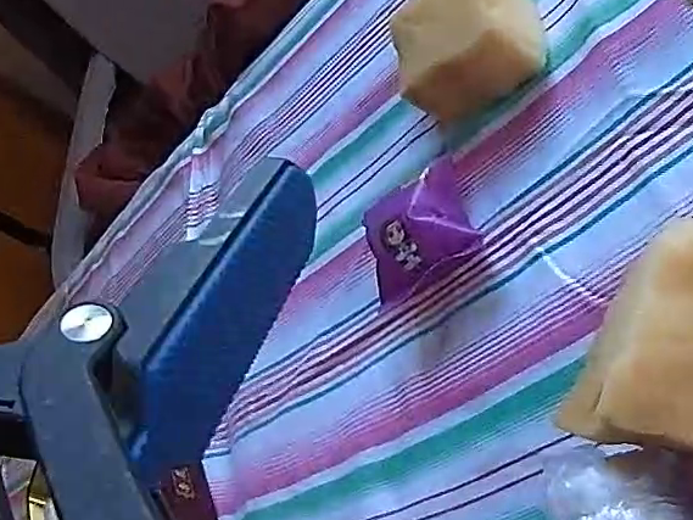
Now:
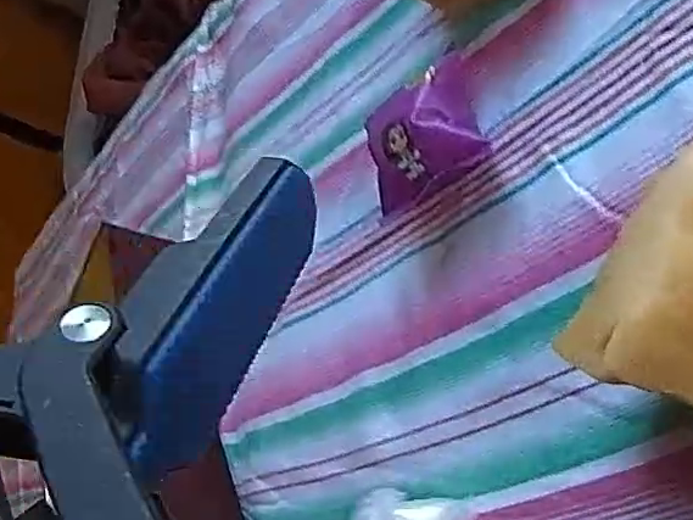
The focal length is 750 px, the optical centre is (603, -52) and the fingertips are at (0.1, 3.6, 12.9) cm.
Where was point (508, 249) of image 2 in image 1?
[499, 333]
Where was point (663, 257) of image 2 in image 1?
[647, 317]
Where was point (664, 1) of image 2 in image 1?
[640, 105]
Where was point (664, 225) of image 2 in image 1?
[646, 291]
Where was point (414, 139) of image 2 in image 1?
[411, 233]
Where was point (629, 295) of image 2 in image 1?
[618, 351]
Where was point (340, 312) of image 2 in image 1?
[340, 397]
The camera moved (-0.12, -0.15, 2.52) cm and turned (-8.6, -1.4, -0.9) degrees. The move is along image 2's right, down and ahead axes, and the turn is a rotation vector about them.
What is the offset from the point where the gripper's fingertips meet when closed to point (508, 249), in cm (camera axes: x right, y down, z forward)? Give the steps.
Match in image 1: (499, 333)
Lens distortion: too large to triangulate
Estimated depth: about 24.7 cm
Right of the camera: about -3.3 cm
Down from the camera: about 10.6 cm
Offset = (right, down, depth) - fingertips = (-3.3, 10.6, 24.7) - (0.1, 3.6, 12.9) = (-3.4, 7.0, 11.8) cm
Would the fingertips close on that exact spot? no
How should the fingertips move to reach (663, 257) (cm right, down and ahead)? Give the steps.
Match in image 1: (647, 317)
Lens distortion: too large to triangulate
Estimated depth: about 15.0 cm
Right of the camera: about 1.3 cm
Down from the camera: about 6.6 cm
Offset = (right, down, depth) - fingertips = (1.3, 6.6, 15.0) - (0.1, 3.6, 12.9) = (1.2, 3.0, 2.1) cm
Would the fingertips close on that exact spot? no
